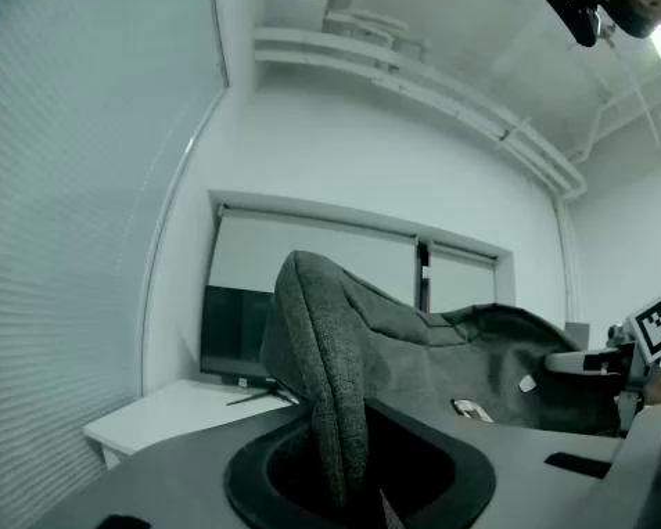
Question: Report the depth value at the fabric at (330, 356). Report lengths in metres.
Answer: 0.1 m

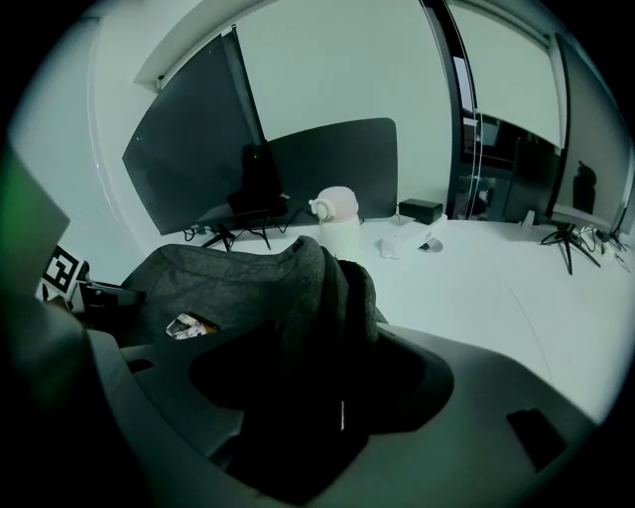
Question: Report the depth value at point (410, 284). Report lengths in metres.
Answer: 0.2 m

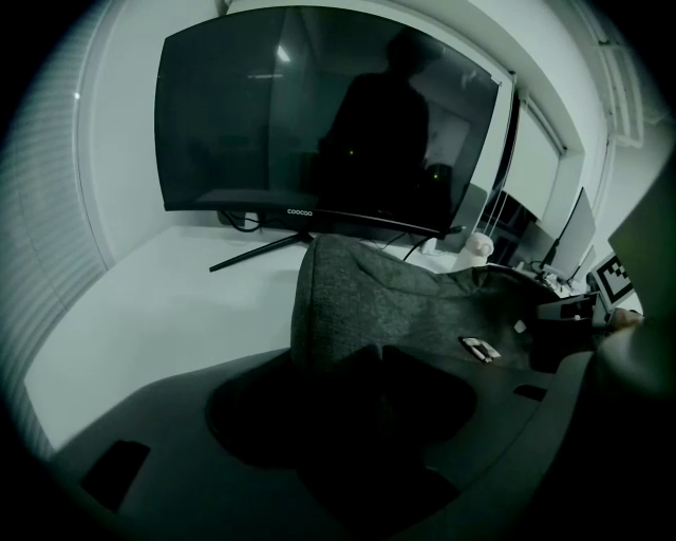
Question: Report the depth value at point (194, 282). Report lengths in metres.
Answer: 0.2 m

